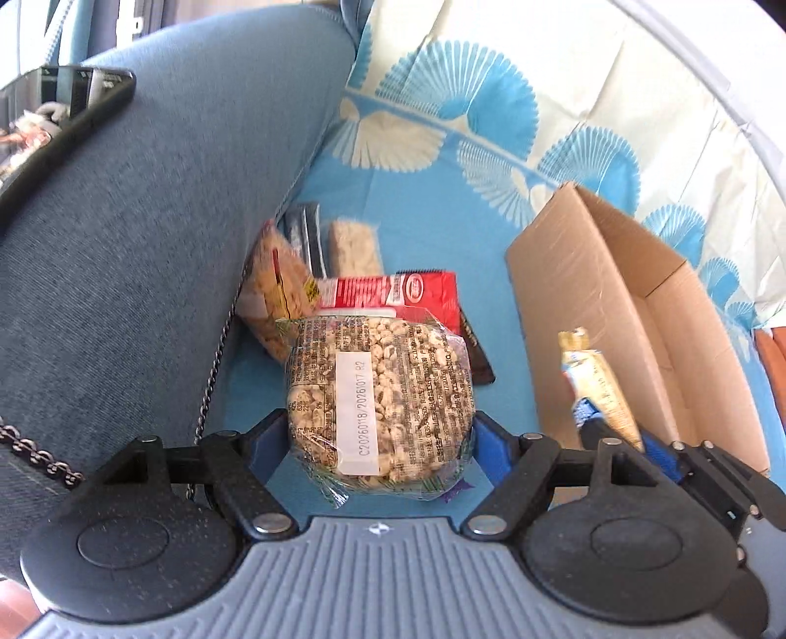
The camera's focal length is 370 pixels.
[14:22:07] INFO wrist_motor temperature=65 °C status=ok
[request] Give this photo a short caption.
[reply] Gripper holding a packaged snack
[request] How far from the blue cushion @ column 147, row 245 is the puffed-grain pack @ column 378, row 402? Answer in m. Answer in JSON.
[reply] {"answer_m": 0.101}
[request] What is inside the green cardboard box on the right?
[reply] The cardboard box is brown, not green, and the part of its inside that shows looks empty.
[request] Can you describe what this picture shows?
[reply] A black and grey gripper holds a clear-wrapped snack above a blue patterned cloth, with more packets behind it, an open cardboard box to the right and blue upholstery to the left.
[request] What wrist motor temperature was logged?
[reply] 65 °C
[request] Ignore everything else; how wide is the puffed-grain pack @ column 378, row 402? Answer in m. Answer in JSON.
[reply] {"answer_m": 0.070}
